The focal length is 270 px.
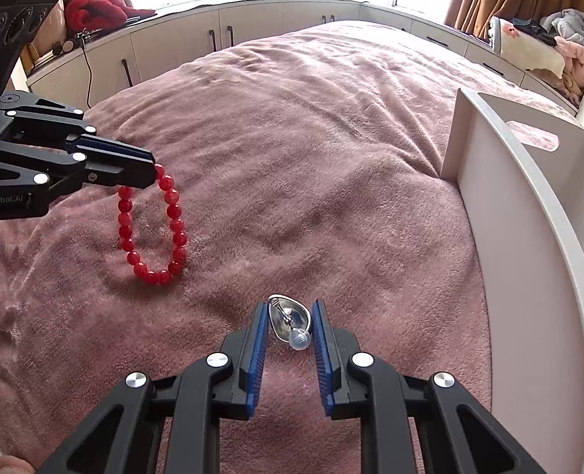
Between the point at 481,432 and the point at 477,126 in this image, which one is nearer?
the point at 481,432

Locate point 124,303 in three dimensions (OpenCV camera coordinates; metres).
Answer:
(-0.112, 0.044, 0.149)

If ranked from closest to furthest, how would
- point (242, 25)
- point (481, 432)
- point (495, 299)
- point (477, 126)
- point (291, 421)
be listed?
point (481, 432) → point (291, 421) → point (495, 299) → point (477, 126) → point (242, 25)

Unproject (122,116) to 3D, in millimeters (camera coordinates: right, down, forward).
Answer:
(-220, -158, 271)

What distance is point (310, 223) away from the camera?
185 millimetres

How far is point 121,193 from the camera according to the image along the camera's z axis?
0.455 feet

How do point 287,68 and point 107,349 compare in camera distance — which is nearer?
point 107,349

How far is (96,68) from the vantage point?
20.60 inches

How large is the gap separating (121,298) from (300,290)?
121mm

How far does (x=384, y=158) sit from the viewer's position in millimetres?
219

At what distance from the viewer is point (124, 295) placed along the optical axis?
153 millimetres

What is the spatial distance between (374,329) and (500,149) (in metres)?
0.143

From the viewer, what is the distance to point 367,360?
0.255ft

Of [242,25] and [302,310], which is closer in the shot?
[302,310]

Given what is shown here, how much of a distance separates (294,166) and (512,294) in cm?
18.7

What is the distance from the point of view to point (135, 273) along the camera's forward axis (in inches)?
6.44

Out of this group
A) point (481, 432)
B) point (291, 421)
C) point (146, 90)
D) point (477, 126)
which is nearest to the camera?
point (481, 432)

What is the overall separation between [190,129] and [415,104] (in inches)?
11.05

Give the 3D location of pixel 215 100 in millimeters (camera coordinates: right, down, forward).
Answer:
(-90, -163, 280)

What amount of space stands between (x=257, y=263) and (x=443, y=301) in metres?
0.125

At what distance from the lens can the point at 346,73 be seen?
0.339 m

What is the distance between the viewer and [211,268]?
166 millimetres

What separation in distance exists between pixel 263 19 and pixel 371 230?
3.788 ft
